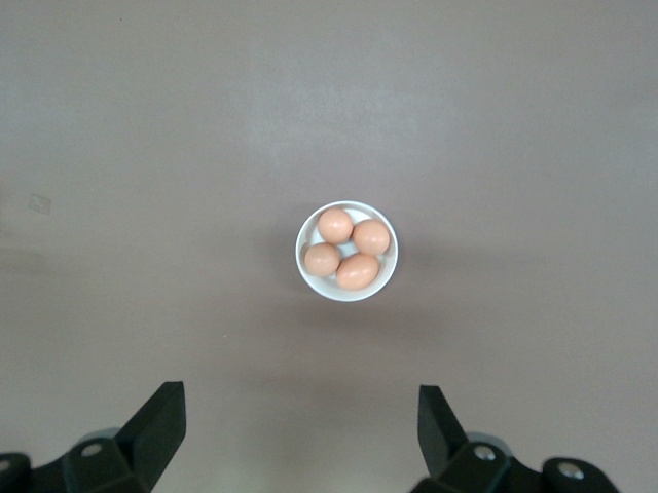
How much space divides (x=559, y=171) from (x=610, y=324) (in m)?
0.21

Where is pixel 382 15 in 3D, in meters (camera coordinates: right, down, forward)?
(0.060, -0.271, 0.461)

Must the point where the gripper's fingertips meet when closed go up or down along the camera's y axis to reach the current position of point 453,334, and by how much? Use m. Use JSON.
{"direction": "down", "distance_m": 0.054}

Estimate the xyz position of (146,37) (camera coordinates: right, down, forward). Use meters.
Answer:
(-0.227, -0.258, 0.483)

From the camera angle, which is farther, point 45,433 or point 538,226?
point 45,433

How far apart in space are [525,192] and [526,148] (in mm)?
53

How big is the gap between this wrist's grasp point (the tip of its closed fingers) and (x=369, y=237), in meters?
0.30

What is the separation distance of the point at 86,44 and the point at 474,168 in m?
0.50

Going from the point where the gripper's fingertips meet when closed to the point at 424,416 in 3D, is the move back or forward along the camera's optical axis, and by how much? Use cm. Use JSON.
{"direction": "back", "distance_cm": 2.4}

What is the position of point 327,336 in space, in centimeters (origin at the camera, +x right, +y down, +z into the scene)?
(-0.6, 11.8, 53.4)

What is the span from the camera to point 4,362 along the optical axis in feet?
1.89

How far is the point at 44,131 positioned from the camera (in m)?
0.51

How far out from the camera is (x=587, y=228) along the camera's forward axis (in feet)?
1.60

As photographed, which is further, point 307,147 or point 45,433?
point 45,433

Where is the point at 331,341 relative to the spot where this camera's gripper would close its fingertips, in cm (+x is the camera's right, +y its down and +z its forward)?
(1.1, 6.6, 37.1)

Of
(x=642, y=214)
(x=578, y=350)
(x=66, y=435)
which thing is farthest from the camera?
(x=66, y=435)

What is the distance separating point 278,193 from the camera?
0.51 meters

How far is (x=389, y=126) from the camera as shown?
0.48 m

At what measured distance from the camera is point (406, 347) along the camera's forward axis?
0.53 meters

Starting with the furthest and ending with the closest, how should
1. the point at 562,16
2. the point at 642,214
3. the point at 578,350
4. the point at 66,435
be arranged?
the point at 66,435, the point at 578,350, the point at 642,214, the point at 562,16

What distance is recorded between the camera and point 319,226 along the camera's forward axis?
18.36 inches

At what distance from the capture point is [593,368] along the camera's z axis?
0.52m

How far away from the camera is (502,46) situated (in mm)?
457

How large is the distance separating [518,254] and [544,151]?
128 millimetres

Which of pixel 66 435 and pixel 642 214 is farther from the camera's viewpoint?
pixel 66 435

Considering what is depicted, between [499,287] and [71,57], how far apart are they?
0.61 m

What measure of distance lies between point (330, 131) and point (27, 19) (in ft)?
1.31
